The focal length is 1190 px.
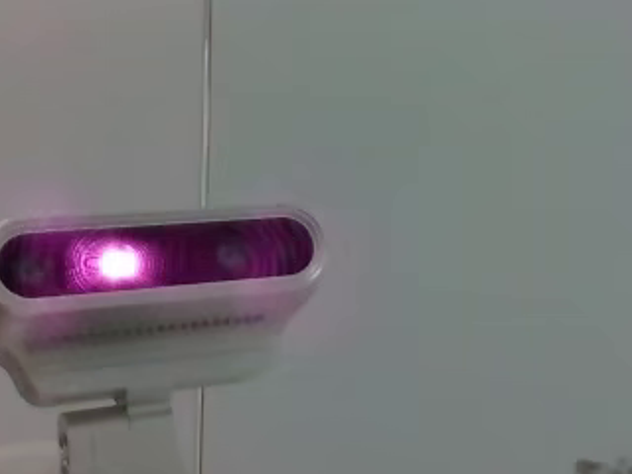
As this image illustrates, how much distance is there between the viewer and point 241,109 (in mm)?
695

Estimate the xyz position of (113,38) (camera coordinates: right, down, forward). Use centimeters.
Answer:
(-11.3, -11.2, 69.0)

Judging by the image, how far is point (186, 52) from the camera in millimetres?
693

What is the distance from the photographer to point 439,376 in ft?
2.312

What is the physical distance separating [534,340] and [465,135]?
0.427 ft

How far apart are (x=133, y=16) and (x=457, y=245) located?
0.227 m

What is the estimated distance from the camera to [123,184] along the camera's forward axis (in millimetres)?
691

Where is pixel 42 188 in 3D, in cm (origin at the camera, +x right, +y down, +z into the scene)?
(-15.1, -2.7, 68.8)

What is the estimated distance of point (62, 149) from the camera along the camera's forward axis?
689 millimetres

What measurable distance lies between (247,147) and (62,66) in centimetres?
11.1

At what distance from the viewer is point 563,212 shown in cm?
70.9

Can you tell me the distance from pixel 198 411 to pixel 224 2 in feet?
0.769

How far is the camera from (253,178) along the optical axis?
697 millimetres

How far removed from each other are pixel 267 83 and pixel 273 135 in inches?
1.17

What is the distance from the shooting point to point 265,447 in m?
0.696

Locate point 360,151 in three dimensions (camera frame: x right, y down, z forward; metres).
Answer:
(0.026, -0.050, 0.701)

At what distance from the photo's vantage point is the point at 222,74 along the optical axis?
694 mm

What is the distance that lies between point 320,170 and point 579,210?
0.158 metres
